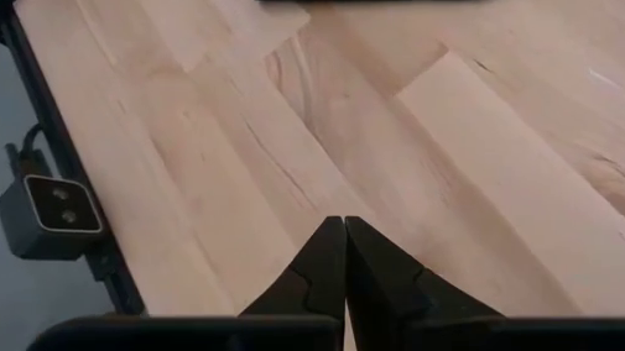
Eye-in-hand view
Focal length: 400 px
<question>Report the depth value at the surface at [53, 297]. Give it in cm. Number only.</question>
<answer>128.0</answer>
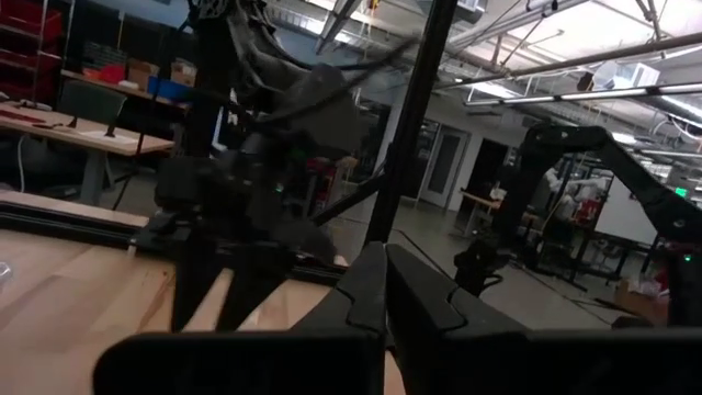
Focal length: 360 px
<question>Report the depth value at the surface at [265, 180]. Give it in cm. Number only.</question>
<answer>30.4</answer>
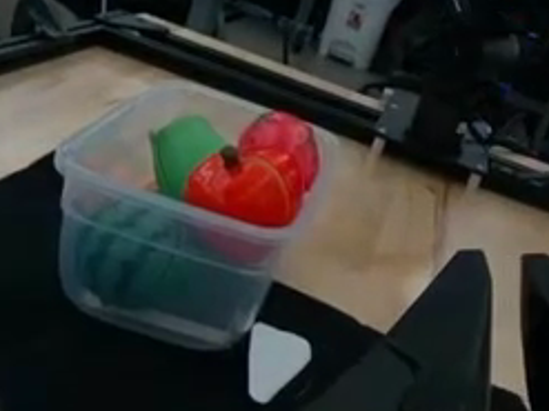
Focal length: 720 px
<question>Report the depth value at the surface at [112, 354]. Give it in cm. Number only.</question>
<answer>37.1</answer>
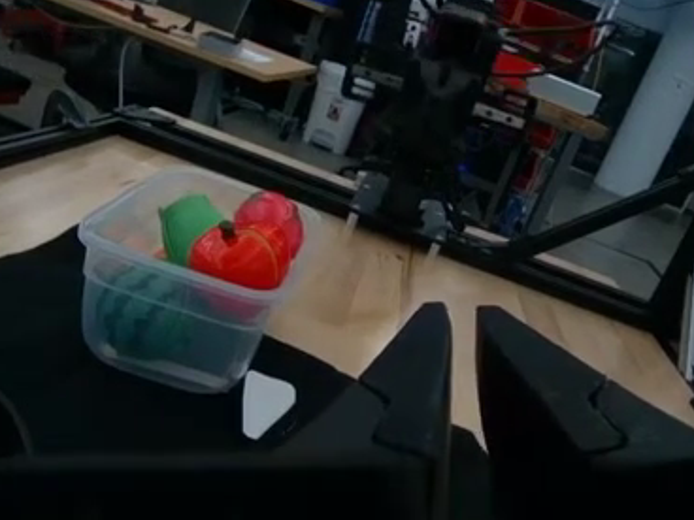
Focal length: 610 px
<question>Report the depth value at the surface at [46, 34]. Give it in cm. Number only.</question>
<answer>327.5</answer>
